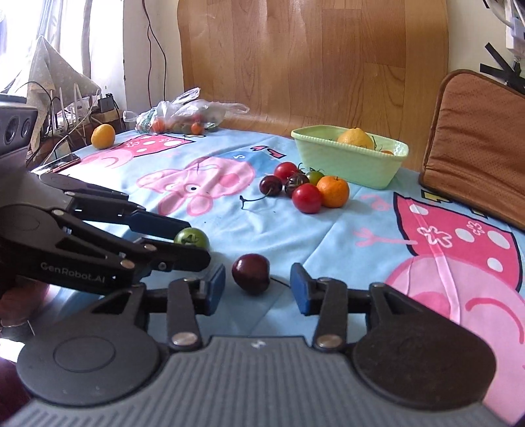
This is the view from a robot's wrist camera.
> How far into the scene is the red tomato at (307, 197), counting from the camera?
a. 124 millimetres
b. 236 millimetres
b.
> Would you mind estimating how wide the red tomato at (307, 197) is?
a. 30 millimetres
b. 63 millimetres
a.
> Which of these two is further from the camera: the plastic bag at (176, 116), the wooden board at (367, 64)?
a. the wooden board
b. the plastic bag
b.
